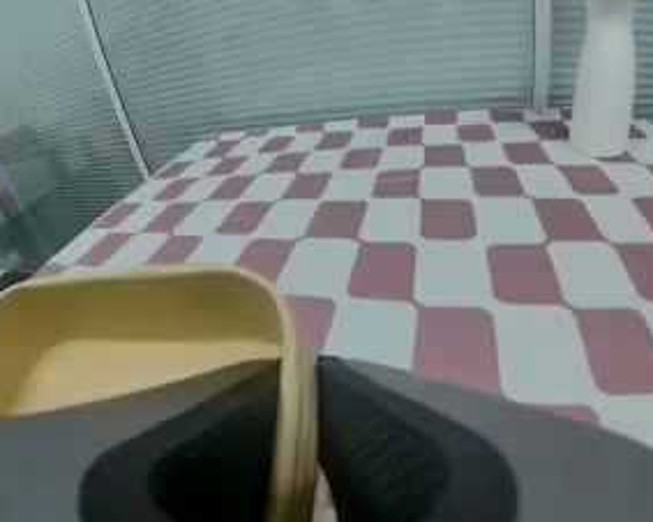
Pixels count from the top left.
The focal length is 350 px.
From the viewpoint of this photo, the surface at column 151, row 218 is 525 millimetres away.
The 3D distance between the surface at column 404, row 213 and the yellow container at column 74, row 359 comes to 365 millimetres.
Measured point to point, the surface at column 494, row 93 and the surface at column 174, row 65 are 772 millimetres apart.
As far as I can tell, the yellow container at column 74, row 359 is 144 millimetres from the camera.
The surface at column 86, row 356 appears at a camera distance of 144 millimetres.
Looking through the camera, the surface at column 222, row 33 is about 667 millimetres away.
